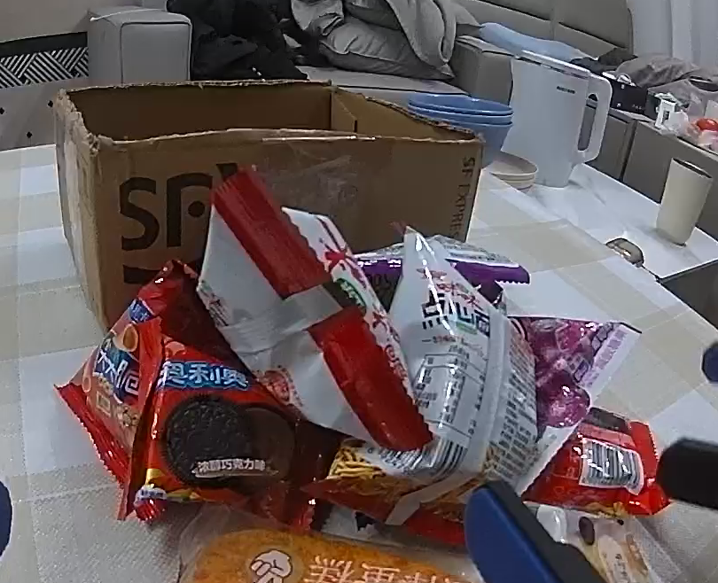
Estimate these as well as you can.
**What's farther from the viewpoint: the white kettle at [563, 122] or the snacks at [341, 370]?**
The white kettle is further.

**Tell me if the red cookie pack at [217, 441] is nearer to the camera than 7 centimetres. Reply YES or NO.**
NO

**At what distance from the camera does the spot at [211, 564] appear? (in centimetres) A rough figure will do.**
That's 16 centimetres.

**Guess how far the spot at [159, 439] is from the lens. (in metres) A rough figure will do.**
The depth is 0.17 metres.

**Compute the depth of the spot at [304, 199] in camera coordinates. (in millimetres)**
Close to 259 millimetres.

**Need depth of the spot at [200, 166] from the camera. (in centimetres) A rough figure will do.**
Around 23 centimetres.

